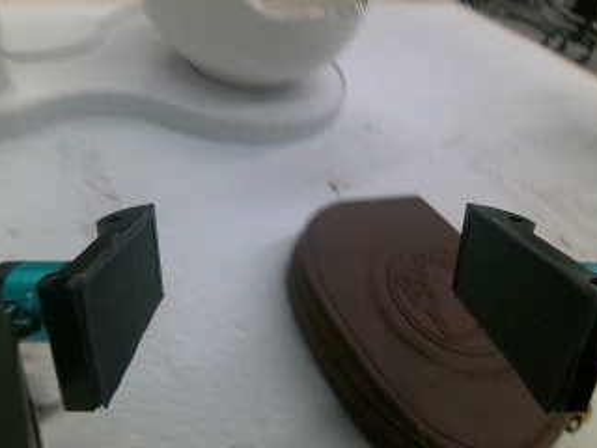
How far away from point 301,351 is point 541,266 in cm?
9.7

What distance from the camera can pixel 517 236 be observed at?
3.40 inches

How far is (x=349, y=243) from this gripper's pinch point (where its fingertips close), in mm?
52

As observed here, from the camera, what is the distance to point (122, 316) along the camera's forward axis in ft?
0.256

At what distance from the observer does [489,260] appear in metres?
0.094

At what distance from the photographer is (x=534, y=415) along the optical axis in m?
0.131

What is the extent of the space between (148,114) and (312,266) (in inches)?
5.41

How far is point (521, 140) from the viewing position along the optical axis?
33.9 cm

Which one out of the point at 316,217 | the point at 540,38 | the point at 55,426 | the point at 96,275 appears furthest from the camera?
the point at 540,38

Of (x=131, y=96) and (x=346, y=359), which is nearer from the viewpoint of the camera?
(x=346, y=359)

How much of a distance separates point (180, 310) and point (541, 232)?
0.222 metres

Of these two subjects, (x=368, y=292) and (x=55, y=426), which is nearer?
(x=55, y=426)

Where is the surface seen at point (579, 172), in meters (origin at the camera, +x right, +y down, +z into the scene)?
(0.218, -0.040, 0.327)

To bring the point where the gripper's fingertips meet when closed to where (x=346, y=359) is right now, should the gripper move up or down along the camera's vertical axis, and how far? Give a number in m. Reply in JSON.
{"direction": "down", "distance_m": 0.037}

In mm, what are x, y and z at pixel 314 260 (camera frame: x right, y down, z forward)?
(6, 13, 151)

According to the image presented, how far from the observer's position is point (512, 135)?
34.2cm

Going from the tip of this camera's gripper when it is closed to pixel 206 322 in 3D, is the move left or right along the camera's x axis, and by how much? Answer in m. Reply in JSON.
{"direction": "left", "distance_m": 0.037}

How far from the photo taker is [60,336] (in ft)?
0.214

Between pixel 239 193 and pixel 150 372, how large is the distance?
99 millimetres

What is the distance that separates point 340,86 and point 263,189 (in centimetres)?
12.3

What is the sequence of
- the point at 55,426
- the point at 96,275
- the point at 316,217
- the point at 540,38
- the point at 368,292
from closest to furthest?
the point at 96,275 < the point at 55,426 < the point at 368,292 < the point at 316,217 < the point at 540,38

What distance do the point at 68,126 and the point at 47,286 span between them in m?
0.173

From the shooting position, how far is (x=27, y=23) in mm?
244

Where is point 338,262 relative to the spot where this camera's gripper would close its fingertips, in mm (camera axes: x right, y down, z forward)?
(13, 7, 40)

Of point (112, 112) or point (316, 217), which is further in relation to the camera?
point (112, 112)

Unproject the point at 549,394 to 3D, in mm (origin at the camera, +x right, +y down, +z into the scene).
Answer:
(45, 31, 75)

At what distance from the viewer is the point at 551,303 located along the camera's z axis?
0.076m
